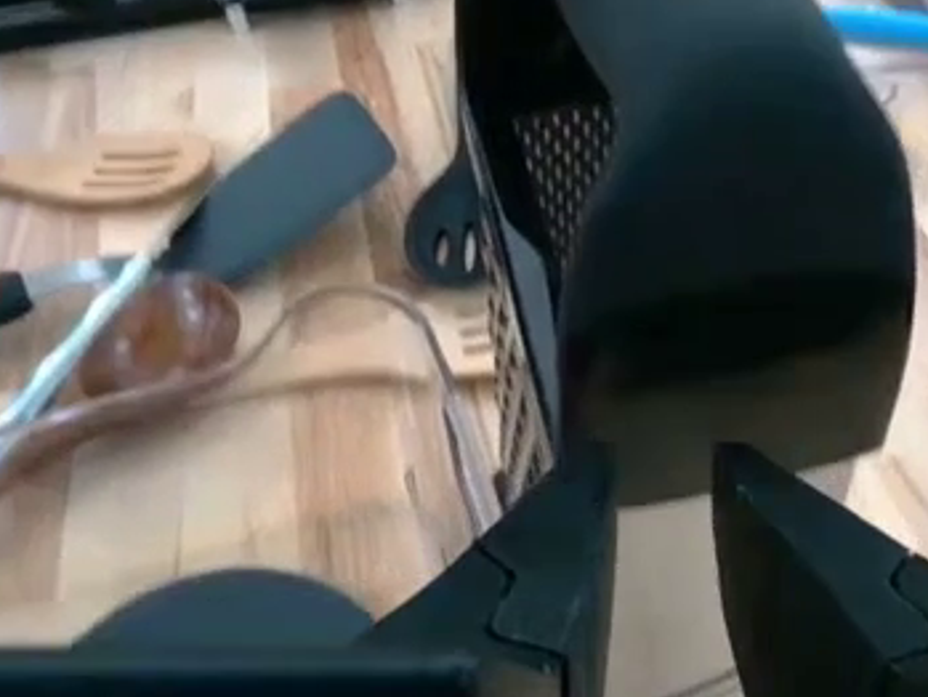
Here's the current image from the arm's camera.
> As the gripper's camera sees it, which way, up or down, to aim at the broad glossy black utensil at pixel column 690, row 195? Answer in a sentence.
The gripper, to aim squarely at the broad glossy black utensil at pixel column 690, row 195, must move in the image up.
> i need the depth for the broad glossy black utensil at pixel column 690, row 195
Round it. Answer in a sentence.
The broad glossy black utensil at pixel column 690, row 195 sits 10 centimetres from the camera.
